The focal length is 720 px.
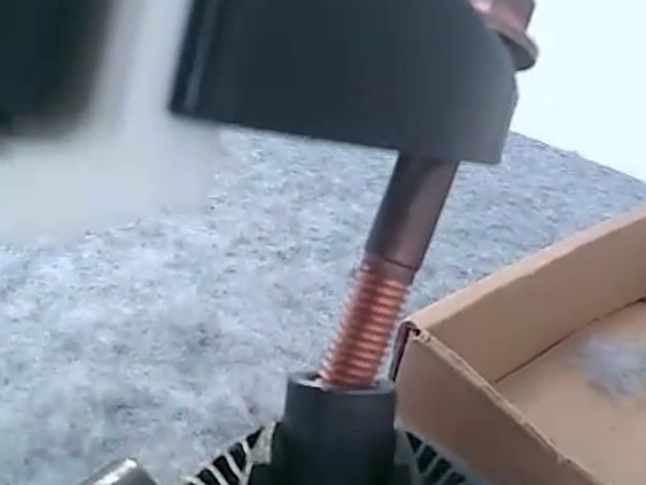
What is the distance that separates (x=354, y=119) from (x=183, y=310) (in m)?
0.177

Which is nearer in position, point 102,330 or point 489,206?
point 102,330

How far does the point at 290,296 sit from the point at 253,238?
4.2 cm

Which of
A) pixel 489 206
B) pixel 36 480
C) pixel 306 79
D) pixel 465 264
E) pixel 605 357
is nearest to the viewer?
pixel 306 79

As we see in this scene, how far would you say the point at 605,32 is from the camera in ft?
1.311

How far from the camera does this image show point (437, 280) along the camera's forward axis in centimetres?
27.8

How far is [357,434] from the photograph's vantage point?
0.109 metres

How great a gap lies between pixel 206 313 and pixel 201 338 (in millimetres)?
13

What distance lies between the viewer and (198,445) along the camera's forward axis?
0.621 ft

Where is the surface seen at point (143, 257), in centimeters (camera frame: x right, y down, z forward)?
(-6.4, 0.6, 26.7)

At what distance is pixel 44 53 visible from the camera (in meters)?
0.053

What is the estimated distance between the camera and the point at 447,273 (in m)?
0.283

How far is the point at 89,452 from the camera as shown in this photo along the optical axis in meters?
0.184

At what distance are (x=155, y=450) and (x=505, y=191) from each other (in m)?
0.235

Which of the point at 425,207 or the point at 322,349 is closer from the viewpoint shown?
the point at 425,207

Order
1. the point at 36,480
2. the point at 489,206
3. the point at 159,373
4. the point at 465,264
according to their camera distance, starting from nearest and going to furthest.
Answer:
the point at 36,480 < the point at 159,373 < the point at 465,264 < the point at 489,206

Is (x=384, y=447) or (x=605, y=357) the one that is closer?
(x=384, y=447)

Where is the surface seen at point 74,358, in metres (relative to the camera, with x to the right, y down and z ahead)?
(-0.071, 0.034, 0.214)

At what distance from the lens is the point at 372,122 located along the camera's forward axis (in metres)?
0.077

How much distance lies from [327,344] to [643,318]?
12.3 cm

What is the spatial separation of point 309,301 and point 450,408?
97 mm

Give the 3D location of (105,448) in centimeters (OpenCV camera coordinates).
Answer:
(-5.5, 5.2, 18.5)

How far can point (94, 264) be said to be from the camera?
26.0cm
